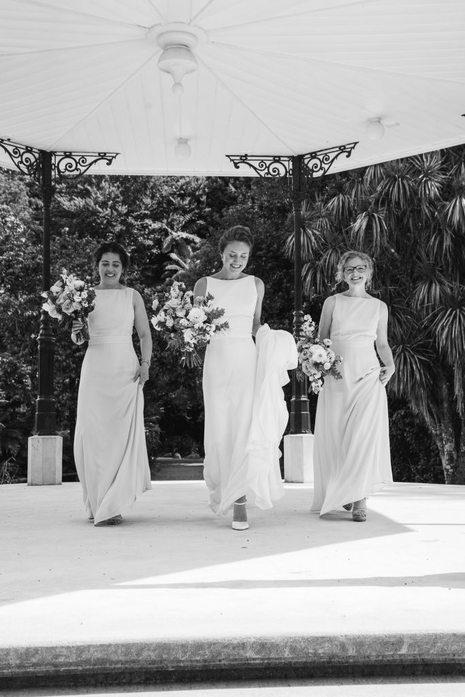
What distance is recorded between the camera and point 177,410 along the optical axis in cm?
2020

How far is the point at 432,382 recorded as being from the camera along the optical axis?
15.6 meters

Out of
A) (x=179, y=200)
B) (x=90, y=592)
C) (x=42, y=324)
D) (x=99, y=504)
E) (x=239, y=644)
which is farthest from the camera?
(x=179, y=200)

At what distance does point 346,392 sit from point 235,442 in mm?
1030

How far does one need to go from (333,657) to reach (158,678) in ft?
2.01

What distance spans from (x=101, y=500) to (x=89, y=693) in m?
2.98

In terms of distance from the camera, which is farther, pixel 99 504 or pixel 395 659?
pixel 99 504

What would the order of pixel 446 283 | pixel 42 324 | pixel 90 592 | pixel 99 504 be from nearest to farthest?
pixel 90 592 < pixel 99 504 < pixel 42 324 < pixel 446 283

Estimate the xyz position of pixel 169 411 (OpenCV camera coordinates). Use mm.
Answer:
(-1725, 1734, 20562)

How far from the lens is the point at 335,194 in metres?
18.2

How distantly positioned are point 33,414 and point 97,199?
24.7 feet

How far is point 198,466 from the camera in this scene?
18703 mm

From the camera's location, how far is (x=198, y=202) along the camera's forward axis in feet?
76.6

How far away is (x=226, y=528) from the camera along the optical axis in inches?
207

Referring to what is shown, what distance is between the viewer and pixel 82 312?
5.57 meters

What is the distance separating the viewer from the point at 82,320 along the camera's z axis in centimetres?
560

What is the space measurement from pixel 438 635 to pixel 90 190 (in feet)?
66.0

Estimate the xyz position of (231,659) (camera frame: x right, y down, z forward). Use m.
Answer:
(0.00, 1.06, 2.55)

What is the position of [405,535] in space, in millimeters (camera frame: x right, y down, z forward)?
(1129, 1220, 4875)

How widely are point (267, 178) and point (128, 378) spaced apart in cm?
496

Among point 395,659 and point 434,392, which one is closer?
point 395,659

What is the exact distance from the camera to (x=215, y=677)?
263 centimetres

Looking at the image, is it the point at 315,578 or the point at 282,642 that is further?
the point at 315,578
